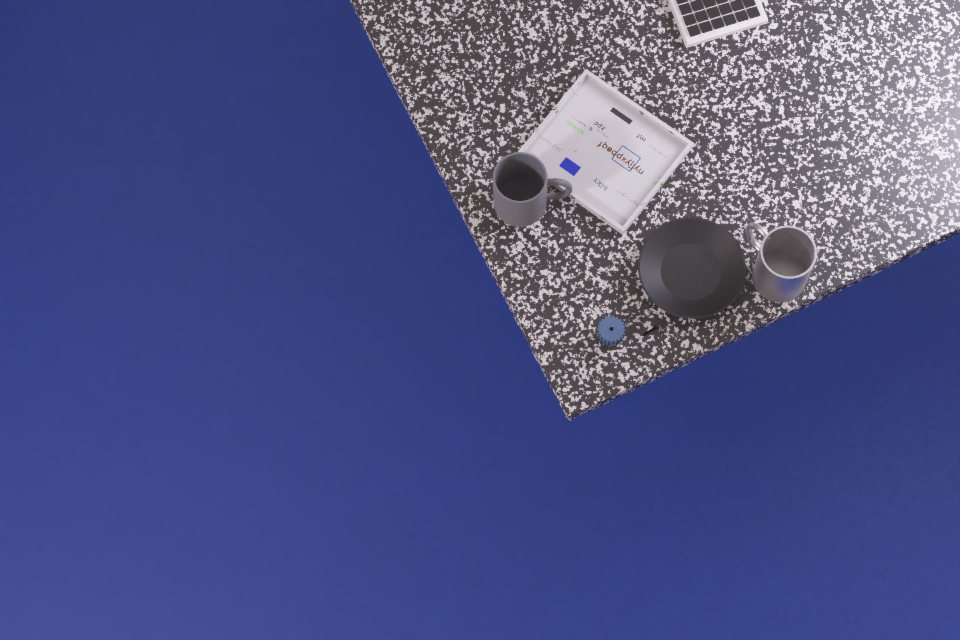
Tell me the distance between the mug at pixel (781, 261) and the tray at pixel (607, 150). Reply in plain English. Just about 0.30 meters.
depth of the mug at pixel (781, 261)
Reply in plain English. The camera is 2.79 meters from the mug at pixel (781, 261).
How far away does the tray at pixel (607, 150) sit from the point where this was shot? Reply in plain English. 2.85 meters from the camera.
